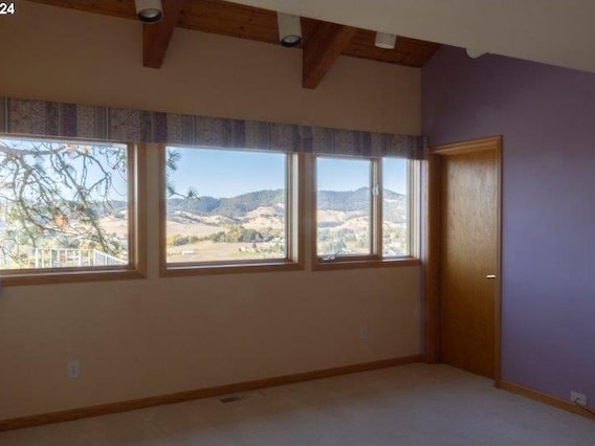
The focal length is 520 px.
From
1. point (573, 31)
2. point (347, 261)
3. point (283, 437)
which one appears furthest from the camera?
point (347, 261)

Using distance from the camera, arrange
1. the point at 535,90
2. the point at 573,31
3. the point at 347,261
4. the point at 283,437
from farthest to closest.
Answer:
the point at 347,261
the point at 535,90
the point at 283,437
the point at 573,31

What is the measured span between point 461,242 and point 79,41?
11.3ft

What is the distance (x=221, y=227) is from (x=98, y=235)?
3.06 ft

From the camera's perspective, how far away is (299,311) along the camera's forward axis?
4.36 meters

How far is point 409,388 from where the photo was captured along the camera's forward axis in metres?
4.15

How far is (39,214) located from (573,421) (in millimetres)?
3825

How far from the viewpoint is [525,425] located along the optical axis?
11.2 feet

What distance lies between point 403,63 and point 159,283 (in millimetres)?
2959

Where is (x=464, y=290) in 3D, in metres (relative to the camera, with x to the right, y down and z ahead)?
(1.49, 0.60, 4.67)

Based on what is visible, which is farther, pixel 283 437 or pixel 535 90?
pixel 535 90

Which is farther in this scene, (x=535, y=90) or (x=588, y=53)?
(x=535, y=90)

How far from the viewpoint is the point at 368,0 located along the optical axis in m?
2.17

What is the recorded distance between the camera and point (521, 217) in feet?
13.1

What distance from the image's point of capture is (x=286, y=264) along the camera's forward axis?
14.2ft

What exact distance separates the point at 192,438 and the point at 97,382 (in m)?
0.86

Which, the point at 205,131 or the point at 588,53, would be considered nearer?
the point at 588,53

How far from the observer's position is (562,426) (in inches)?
133

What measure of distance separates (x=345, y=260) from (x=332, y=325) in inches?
22.9

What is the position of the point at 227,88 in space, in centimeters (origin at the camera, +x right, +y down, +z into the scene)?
(-54, -104, 405)

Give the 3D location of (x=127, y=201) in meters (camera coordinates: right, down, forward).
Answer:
(-1.24, -0.16, 3.82)

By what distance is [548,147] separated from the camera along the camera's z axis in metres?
3.77

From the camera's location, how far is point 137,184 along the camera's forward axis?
12.4 feet
